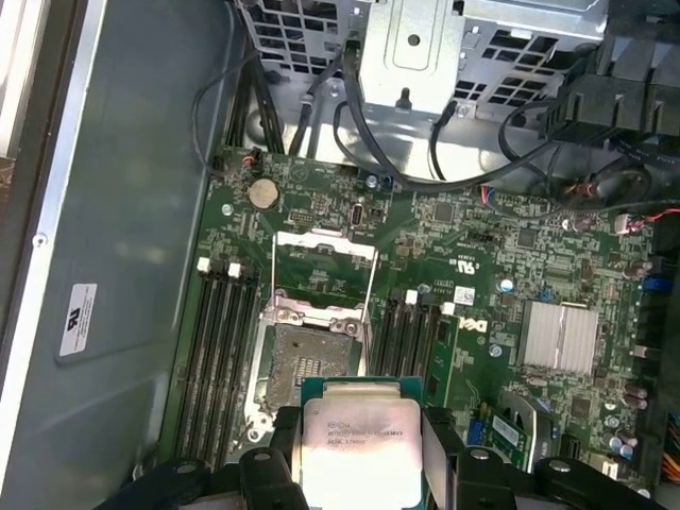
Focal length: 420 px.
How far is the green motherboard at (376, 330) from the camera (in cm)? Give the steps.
True span ≈ 30.0 cm
Endpoints: (186, 300), (630, 370)
Span in pixels = √((630 − 186)² + (370 − 300)²) = 449 px
Depth = focal length × true span ÷ span in pixels = 420 × 30.0 ÷ 449 = 28.1 cm
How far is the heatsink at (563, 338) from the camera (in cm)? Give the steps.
True span ≈ 4.6 cm
Endpoints: (521, 332), (595, 343)
Span in pixels = √((595 − 521)² + (343 − 332)²) = 75 px
Depth = focal length × true span ÷ span in pixels = 420 × 4.6 ÷ 75 = 25.8 cm
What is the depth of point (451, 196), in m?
0.287
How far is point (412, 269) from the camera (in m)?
0.284
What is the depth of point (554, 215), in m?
0.284
